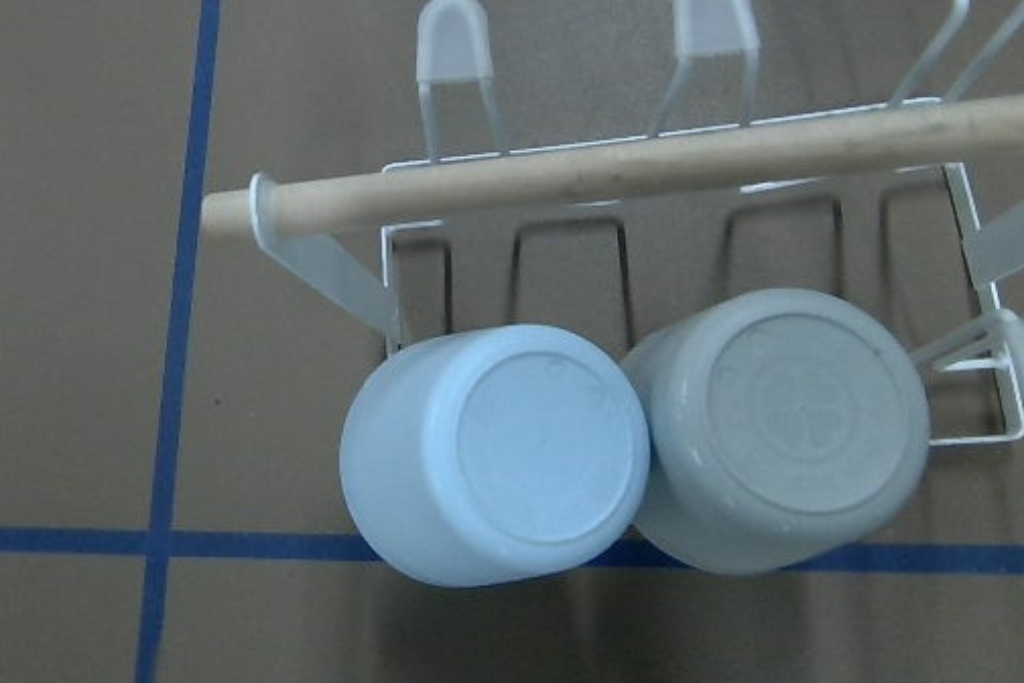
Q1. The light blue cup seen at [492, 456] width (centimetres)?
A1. 5.7

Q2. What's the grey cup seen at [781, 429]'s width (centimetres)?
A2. 6.0

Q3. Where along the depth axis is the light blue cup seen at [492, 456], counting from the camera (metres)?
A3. 0.216

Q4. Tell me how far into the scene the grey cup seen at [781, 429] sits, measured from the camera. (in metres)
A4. 0.207

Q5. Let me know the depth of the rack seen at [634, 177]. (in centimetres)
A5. 21.3

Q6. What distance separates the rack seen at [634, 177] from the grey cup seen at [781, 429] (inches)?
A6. 2.5

